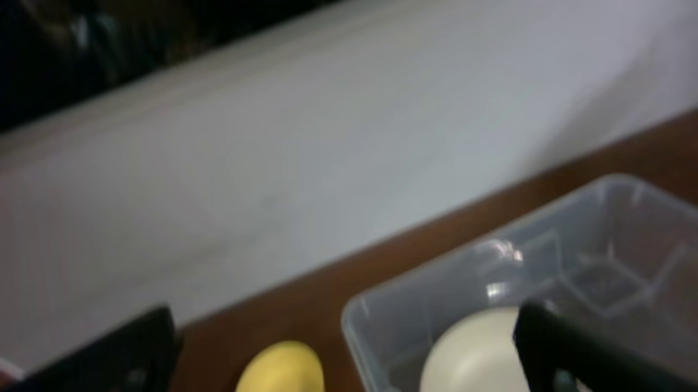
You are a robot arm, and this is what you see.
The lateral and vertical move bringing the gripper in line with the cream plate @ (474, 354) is 5.7 inches right and 10.8 inches down.
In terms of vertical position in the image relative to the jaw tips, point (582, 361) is further down.
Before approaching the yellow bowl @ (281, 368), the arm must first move 3.7 inches left and 13.8 inches down.
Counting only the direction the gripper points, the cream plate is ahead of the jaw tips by 8.6 inches.
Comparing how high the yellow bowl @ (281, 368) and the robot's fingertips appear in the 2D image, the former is lower.
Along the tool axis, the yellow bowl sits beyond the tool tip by 10.1 inches.
